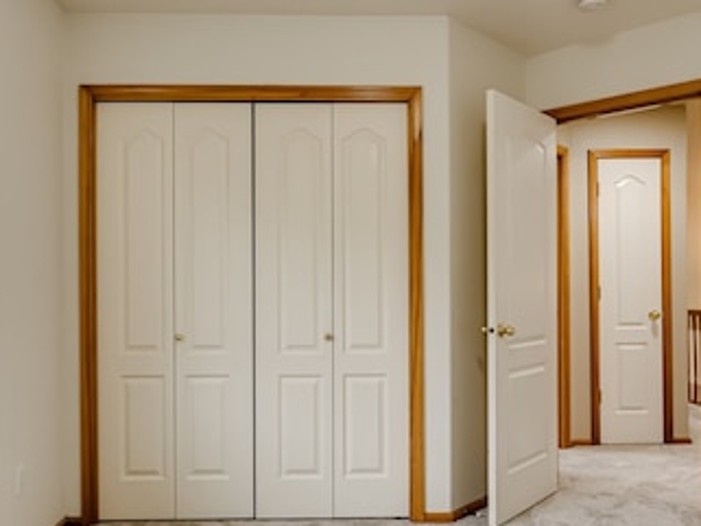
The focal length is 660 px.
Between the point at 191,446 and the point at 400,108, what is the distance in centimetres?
192

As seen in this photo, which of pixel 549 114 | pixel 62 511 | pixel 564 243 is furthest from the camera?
pixel 564 243

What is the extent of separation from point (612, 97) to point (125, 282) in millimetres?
2627

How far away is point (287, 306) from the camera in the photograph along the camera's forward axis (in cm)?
320

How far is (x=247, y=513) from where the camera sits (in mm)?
3123

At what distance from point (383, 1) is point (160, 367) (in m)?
1.99

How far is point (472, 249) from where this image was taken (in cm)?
337

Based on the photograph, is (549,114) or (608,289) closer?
(549,114)

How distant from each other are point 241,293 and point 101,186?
0.84 metres

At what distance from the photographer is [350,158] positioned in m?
3.24

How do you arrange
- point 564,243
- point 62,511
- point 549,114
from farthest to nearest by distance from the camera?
point 564,243 → point 549,114 → point 62,511

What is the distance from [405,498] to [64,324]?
1820 mm

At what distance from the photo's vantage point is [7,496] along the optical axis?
243 centimetres

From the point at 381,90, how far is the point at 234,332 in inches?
53.4

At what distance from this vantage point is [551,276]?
362 centimetres

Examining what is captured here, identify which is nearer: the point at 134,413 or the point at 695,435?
the point at 134,413

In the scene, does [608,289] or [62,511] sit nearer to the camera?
[62,511]

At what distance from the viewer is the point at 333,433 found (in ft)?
10.5

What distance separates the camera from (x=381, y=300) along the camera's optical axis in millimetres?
3230

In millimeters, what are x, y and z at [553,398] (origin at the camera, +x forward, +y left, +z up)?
(3577, -1075, -725)

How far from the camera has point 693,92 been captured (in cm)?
330

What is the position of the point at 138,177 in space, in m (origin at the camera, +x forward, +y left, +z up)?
(3.14, 1.02, 0.41)

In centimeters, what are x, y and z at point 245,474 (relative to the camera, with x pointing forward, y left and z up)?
(314, 51, -102)
